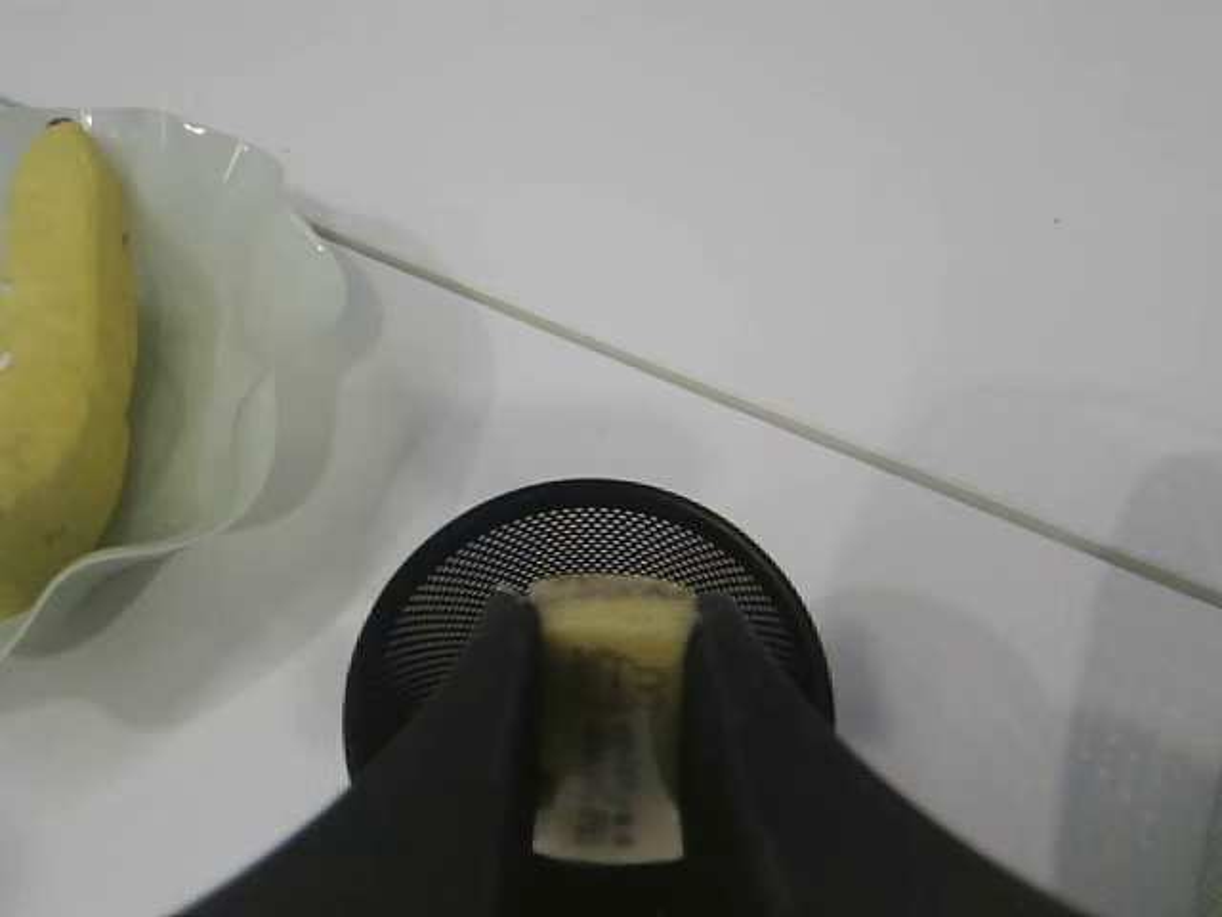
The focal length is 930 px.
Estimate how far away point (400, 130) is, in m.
0.42
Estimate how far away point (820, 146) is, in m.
0.41
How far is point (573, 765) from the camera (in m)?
0.11
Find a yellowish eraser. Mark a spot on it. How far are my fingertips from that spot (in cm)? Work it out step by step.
Where the fingertips would meet: at (606, 619), depth ≈ 12.1 cm
Yellowish eraser: at (611, 717), depth ≈ 10.7 cm
Ahead = object depth - fingertip depth = 10.7 - 12.1 = -1.4 cm
Right of the fingertips ≈ 0.1 cm
Down from the fingertips ≈ 0.8 cm
Straight-line distance = sqrt(ahead^2 + right^2 + down^2) = sqrt((-1.4)^2 + 0.1^2 + 0.8^2) = 1.6 cm
